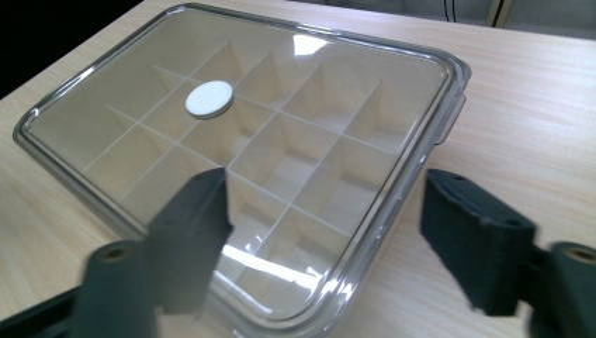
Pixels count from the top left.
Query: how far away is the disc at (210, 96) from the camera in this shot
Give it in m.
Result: 0.216
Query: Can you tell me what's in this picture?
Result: A divided box with a clear cover sits on a light wood-grain table, with a small white round object on it and dark gripper fingers in the foreground.
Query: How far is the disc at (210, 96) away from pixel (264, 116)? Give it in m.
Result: 0.054
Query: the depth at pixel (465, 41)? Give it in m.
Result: 0.317
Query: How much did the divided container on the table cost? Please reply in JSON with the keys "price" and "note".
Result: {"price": null, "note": "The price can't be told from the photo."}
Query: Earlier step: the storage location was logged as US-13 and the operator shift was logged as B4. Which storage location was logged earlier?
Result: The storage location was logged as US-13.
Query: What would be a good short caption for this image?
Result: Gripper above a covered compartment box
